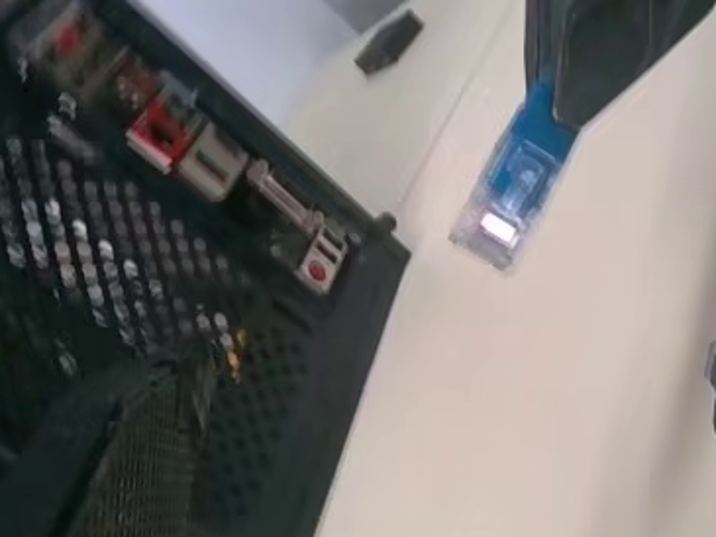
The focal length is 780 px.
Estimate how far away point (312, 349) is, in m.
0.306
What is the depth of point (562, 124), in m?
0.129
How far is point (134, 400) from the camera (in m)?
0.078
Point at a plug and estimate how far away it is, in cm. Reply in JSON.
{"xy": [507, 196], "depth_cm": 13.0}
